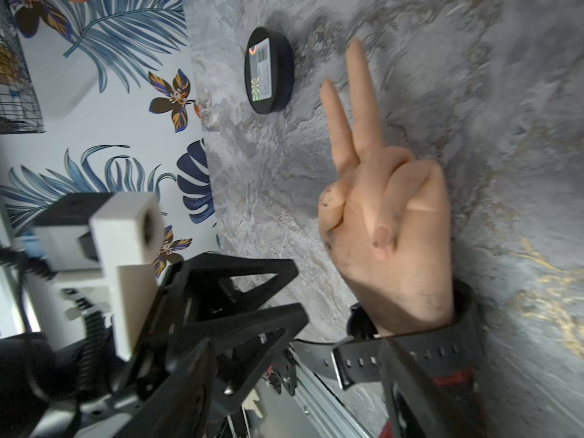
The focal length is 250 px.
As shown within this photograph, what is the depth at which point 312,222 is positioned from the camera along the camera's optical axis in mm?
283

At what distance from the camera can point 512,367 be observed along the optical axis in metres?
0.14

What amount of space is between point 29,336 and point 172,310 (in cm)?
8.8

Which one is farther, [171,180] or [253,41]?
[171,180]

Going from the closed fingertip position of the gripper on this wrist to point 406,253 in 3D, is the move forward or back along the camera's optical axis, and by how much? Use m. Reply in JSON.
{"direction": "forward", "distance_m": 0.035}

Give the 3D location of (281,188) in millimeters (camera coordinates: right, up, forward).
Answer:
(-13, 38, 327)

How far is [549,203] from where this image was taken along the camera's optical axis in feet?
0.38

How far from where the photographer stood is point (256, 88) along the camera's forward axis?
28.8cm

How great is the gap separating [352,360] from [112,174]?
0.63 meters

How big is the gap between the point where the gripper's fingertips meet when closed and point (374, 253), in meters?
0.07

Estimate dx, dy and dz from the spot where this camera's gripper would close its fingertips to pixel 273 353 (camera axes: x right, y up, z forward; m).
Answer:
(-0.015, -0.030, 0.060)

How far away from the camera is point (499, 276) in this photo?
0.456 feet

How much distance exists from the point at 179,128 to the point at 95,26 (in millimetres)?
226

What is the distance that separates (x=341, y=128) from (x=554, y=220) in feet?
0.41

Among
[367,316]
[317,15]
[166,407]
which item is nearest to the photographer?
[166,407]

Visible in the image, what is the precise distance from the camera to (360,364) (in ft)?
0.45

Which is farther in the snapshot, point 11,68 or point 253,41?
point 11,68

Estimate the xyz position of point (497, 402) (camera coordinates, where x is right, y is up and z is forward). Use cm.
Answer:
(13.1, -10.8, 15.3)

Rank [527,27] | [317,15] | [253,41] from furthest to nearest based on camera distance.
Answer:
[253,41]
[317,15]
[527,27]

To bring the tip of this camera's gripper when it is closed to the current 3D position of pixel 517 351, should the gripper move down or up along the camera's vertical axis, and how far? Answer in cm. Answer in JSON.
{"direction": "down", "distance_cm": 2.2}

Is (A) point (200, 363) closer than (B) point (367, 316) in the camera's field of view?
Yes

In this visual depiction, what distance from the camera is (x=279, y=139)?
0.31 metres

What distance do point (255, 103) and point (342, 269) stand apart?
0.731 feet

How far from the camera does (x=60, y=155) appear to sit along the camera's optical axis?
512 mm

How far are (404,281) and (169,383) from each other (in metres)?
0.12

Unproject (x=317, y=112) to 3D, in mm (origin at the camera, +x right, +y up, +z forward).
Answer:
(25, 98, 240)

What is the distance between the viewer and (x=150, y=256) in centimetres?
12.9
